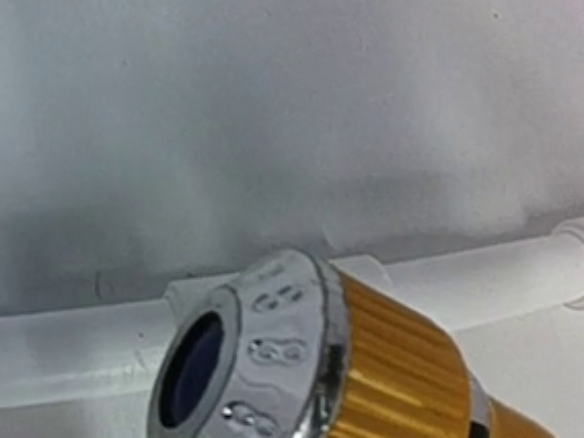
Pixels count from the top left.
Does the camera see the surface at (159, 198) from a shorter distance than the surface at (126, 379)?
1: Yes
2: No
2

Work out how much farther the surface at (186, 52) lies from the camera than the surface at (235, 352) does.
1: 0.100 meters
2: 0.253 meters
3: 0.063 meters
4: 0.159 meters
4

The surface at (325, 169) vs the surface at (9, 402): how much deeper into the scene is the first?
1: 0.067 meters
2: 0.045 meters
1

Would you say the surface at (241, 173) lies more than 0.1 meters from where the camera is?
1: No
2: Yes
2

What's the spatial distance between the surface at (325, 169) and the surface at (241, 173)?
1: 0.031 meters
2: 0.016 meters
1

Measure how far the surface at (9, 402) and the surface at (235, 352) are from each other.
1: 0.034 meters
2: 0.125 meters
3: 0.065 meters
2

